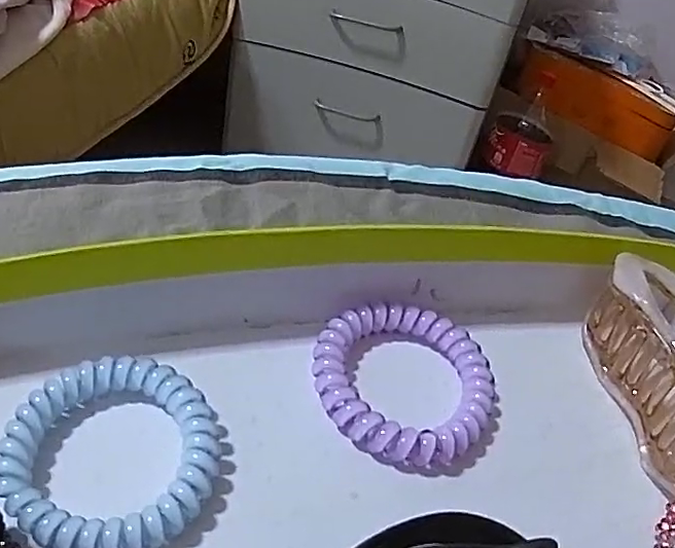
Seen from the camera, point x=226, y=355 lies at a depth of 166 millimetres.
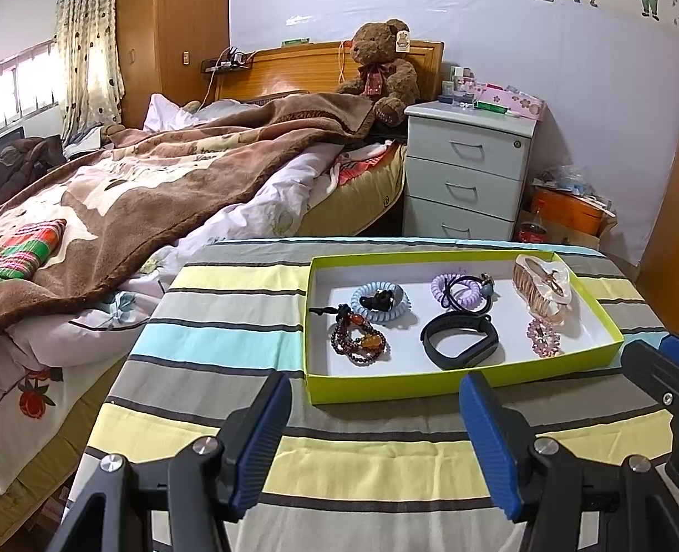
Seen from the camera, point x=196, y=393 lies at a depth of 247 millimetres.
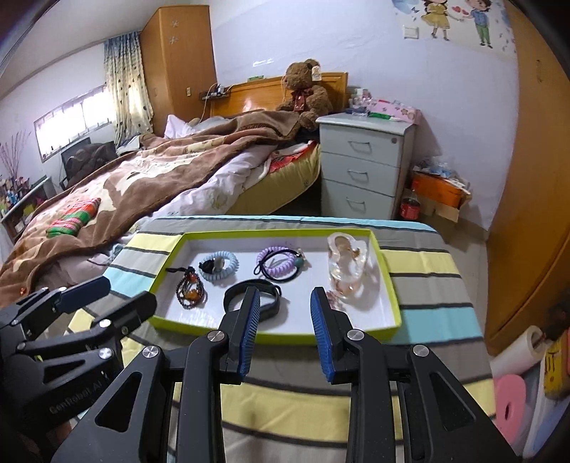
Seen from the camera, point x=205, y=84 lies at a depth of 1707 millimetres.
